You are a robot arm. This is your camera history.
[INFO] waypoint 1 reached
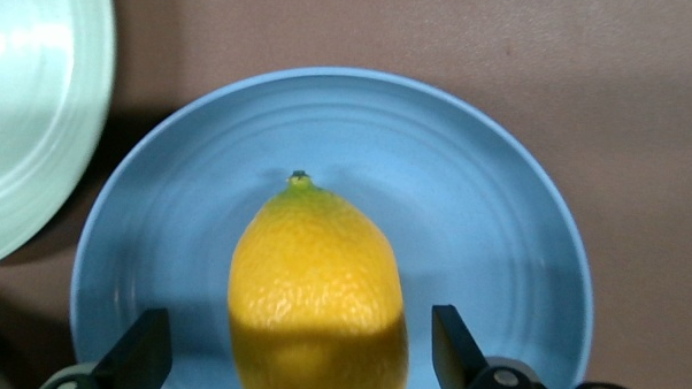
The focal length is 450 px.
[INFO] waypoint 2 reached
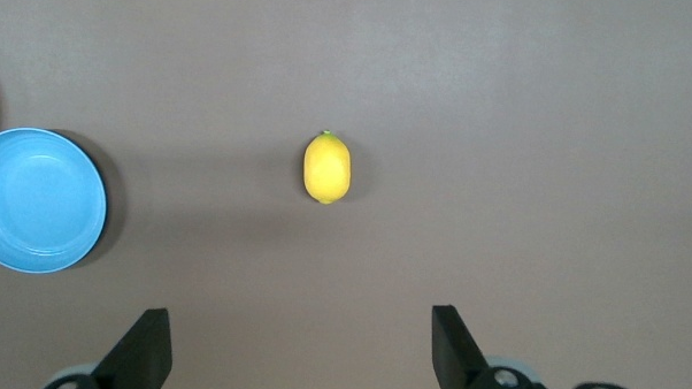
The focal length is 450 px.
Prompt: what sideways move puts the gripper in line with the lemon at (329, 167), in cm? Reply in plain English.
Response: The side offset from the fingertips to the lemon at (329, 167) works out to 1.2 cm right.

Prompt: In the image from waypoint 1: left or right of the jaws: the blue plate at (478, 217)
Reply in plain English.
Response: The lateral correction needed for the blue plate at (478, 217) is to the right.

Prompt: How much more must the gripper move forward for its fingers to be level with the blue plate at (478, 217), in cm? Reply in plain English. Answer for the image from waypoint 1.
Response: Only counting the approach direction, the blue plate at (478, 217) is forward of the fingertip plane by 1.4 cm.

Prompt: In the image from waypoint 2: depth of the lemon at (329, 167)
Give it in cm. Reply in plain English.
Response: Measured from the camera, the lemon at (329, 167) is 54.0 cm away.

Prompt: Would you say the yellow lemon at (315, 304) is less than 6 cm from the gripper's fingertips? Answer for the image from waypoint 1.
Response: Yes

